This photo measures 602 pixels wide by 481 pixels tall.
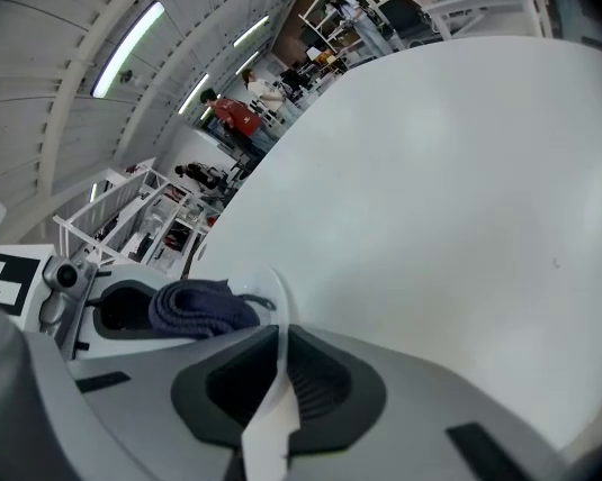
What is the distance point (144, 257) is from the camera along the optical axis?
1255mm

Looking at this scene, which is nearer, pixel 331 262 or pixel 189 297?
pixel 189 297

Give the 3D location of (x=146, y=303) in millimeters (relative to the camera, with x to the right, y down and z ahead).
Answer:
(-130, 55, 105)

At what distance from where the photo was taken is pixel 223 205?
10.455 ft

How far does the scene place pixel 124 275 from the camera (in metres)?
0.098

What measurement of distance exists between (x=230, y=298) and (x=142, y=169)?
3.544m

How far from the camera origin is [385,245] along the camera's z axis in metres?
0.129

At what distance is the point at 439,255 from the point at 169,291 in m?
0.180

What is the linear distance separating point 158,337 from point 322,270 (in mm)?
144

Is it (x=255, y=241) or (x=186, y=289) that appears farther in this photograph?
(x=255, y=241)

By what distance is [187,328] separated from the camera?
0.086 metres

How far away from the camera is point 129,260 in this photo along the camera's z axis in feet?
3.705

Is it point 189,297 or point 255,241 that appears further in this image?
point 255,241

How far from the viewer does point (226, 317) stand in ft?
0.336

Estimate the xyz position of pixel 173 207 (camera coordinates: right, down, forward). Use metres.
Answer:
(-1.943, -0.524, 2.167)

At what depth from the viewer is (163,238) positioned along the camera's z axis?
1679mm

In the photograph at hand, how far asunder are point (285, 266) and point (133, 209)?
2.437 metres

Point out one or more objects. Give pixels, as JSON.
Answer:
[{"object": "white plate", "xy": [275, 291]}]
